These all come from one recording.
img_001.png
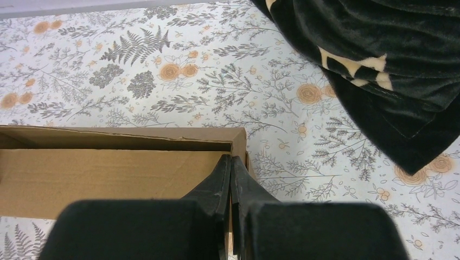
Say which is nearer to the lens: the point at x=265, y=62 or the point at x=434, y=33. The point at x=434, y=33 is closer to the camera.
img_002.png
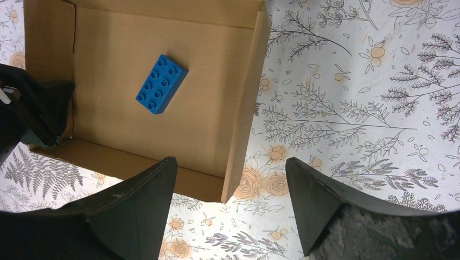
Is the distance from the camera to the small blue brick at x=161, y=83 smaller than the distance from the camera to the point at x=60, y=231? no
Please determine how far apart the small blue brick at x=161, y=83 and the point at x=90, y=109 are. Close to 0.131 m.
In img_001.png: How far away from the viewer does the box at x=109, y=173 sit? Around 0.194 m.
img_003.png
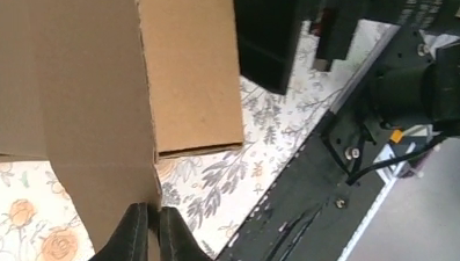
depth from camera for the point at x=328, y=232 0.523 m, roughly.
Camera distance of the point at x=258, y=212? 0.471 m from the camera.
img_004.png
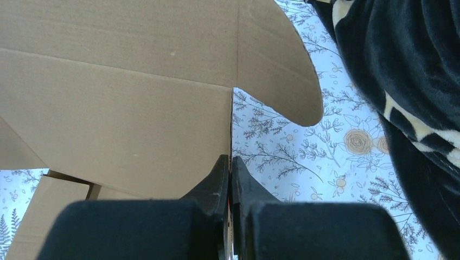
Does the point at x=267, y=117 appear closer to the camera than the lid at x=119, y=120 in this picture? no
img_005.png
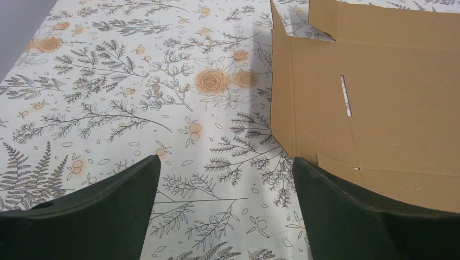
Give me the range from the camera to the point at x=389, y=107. I'd estimate 0.261 m.
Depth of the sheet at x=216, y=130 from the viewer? I'd say 0.241 m.
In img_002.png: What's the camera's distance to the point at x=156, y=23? The depth is 0.284 m.
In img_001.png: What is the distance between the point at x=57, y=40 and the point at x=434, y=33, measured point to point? Around 0.706 m, point to point.
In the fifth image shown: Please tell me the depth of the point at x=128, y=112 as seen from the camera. The depth is 0.250 m.
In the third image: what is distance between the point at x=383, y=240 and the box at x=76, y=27 Close to 0.506 m.
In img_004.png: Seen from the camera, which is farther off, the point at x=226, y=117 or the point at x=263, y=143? Probably the point at x=263, y=143.
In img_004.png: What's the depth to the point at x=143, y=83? Roughly 0.152 m from the viewpoint.
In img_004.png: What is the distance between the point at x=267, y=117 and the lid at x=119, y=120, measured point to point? Somewhere around 0.228 m.
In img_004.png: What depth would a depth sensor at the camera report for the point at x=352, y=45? 0.364 m.
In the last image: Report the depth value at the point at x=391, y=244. I'd estimate 0.060 m.
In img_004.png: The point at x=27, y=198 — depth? Around 0.367 m.
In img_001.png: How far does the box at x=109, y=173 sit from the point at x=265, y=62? Roughly 0.329 m in a straight line.
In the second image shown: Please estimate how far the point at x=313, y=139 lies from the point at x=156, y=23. The distance is about 0.232 m.
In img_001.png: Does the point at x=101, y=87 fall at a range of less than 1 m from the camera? yes
